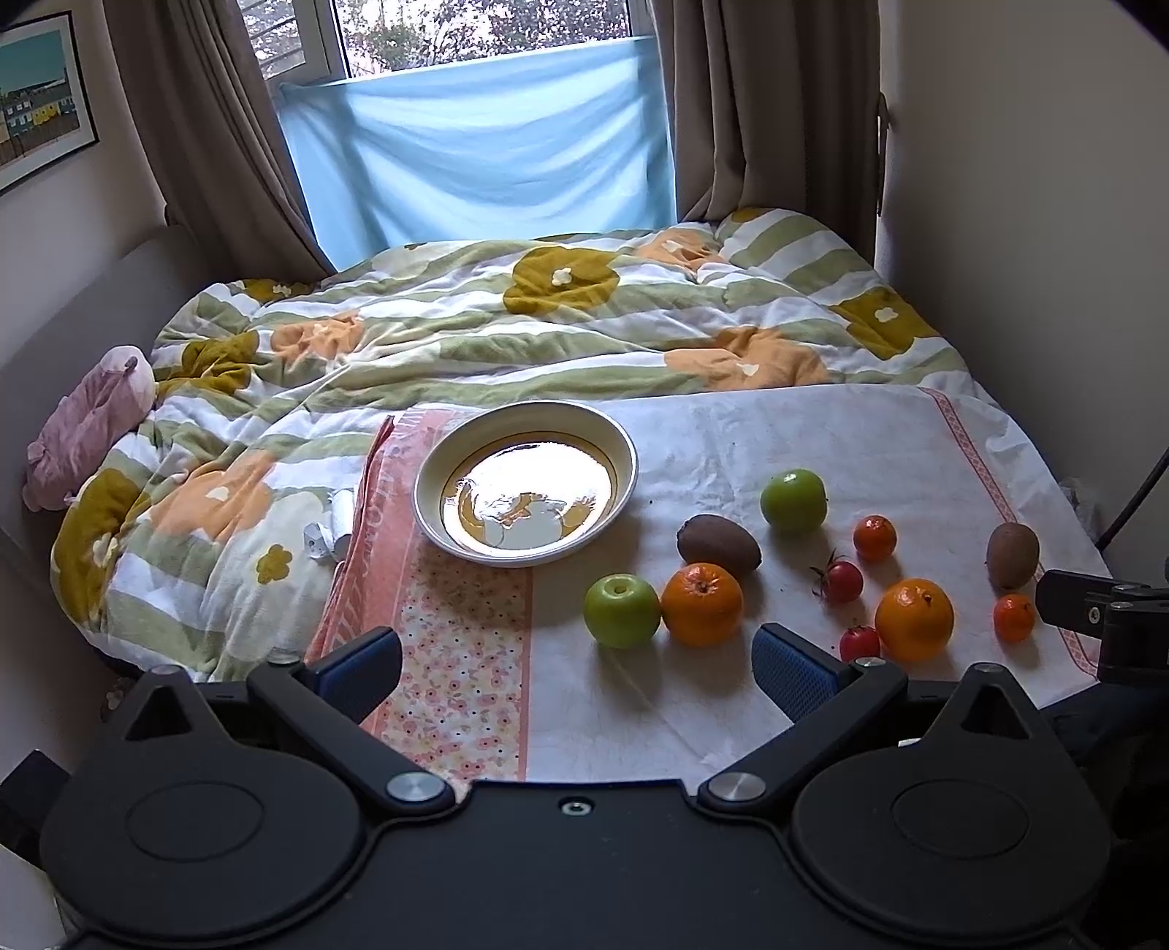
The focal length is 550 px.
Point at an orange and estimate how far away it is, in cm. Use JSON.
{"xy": [700, 598], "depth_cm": 35.6}
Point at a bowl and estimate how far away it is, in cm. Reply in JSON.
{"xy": [525, 483], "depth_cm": 50.1}
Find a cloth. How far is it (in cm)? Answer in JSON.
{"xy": [773, 90], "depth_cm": 100.0}
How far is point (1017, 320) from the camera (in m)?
0.817
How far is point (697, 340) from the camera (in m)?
0.960
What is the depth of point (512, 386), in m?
0.942
